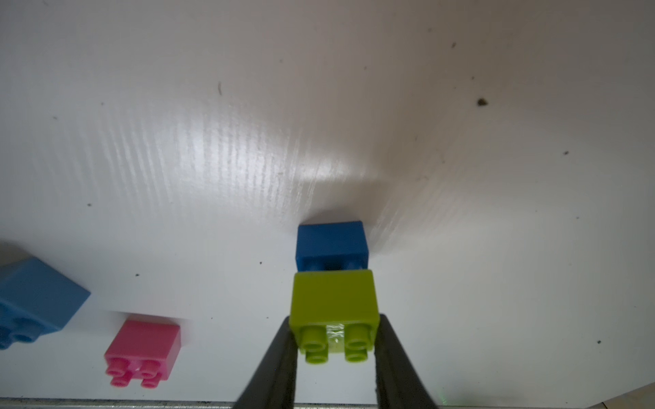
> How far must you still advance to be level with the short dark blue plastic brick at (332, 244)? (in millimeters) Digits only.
22
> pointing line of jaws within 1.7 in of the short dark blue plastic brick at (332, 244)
yes
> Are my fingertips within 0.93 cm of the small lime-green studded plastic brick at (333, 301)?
no
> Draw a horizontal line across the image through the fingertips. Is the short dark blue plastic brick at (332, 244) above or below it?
above
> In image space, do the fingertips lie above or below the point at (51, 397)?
above
